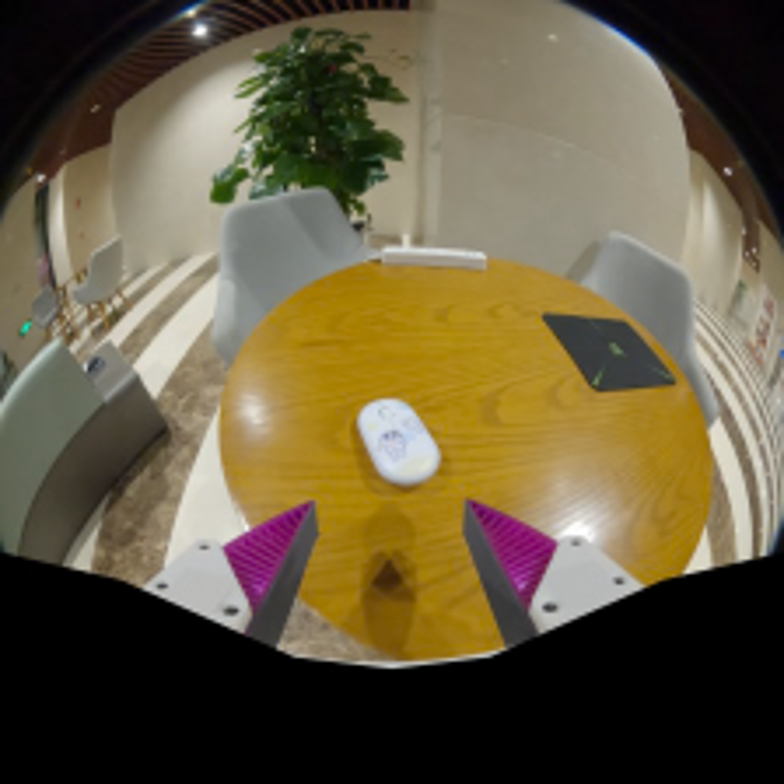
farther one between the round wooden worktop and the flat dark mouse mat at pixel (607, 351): flat dark mouse mat
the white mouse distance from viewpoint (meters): 0.28
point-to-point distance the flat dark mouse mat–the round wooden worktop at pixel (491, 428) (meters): 0.30
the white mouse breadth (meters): 0.06
